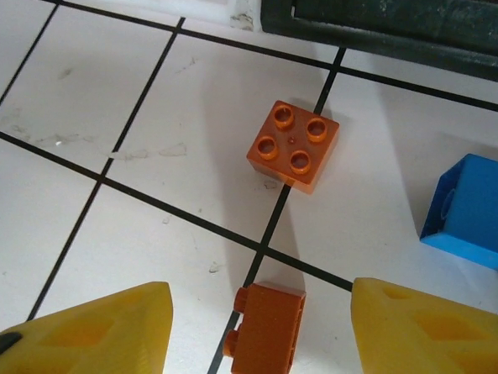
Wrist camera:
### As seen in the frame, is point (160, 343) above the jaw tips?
No

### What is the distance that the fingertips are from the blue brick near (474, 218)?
Around 3.1 inches

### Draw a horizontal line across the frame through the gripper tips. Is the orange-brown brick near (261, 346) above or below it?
Below

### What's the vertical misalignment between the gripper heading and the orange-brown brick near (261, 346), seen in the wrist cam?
Down: 1.5 inches

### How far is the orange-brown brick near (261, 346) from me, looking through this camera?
Around 4.7 inches

